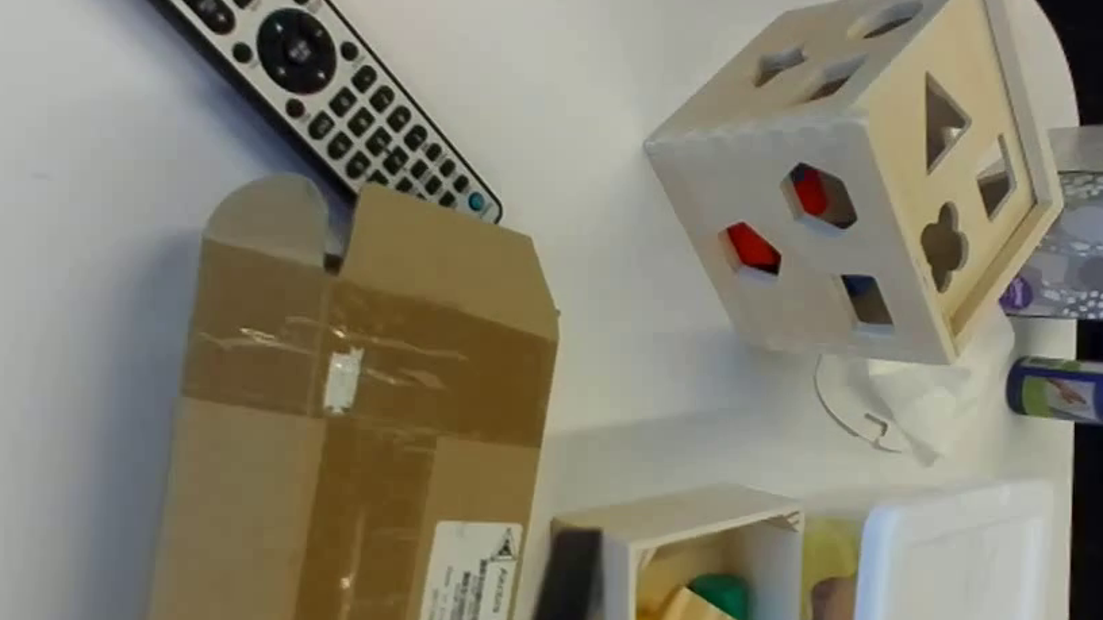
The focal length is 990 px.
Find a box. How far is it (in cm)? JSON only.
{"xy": [371, 358], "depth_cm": 37.3}
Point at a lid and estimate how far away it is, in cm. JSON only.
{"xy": [953, 543], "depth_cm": 58.0}
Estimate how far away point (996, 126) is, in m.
0.522
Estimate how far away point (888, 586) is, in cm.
53.3
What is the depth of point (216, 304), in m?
0.342
